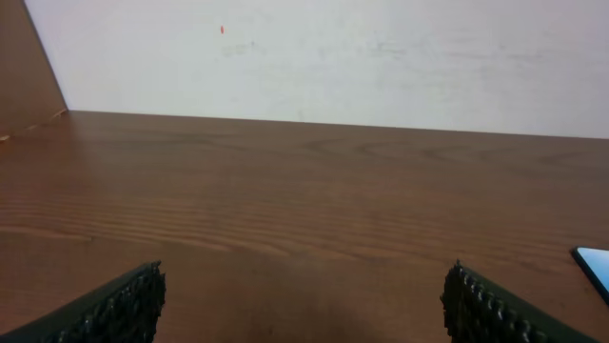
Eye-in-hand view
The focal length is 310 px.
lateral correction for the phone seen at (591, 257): 296 mm right
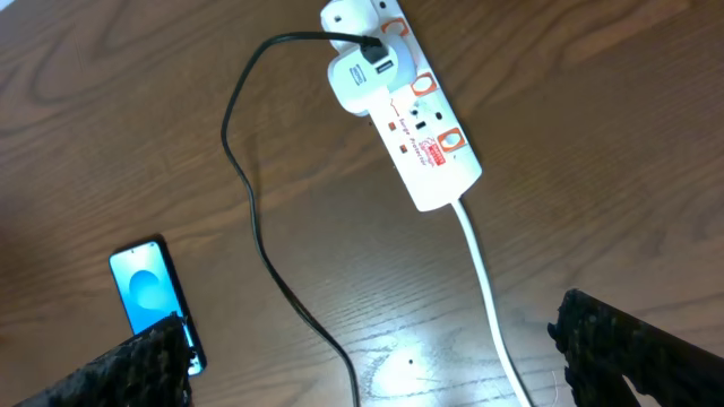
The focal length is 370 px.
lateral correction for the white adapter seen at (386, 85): 20 mm right
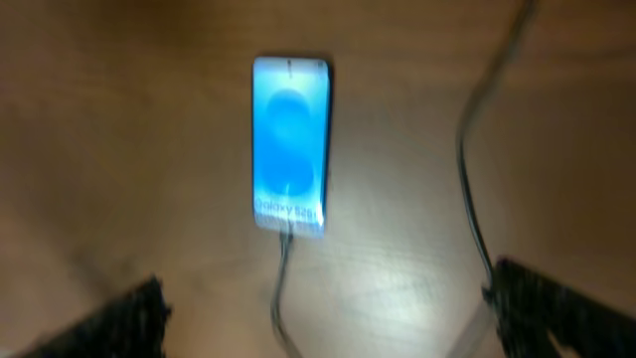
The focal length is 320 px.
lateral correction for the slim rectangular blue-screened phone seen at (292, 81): 21 mm left
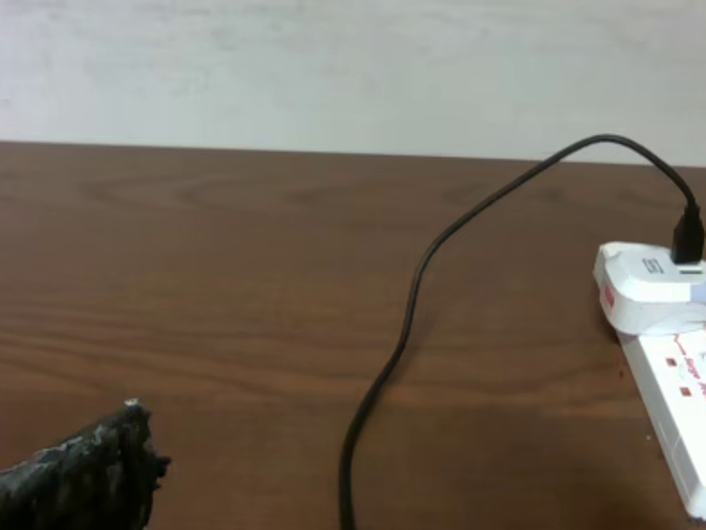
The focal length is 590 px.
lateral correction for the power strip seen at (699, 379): 136 mm right
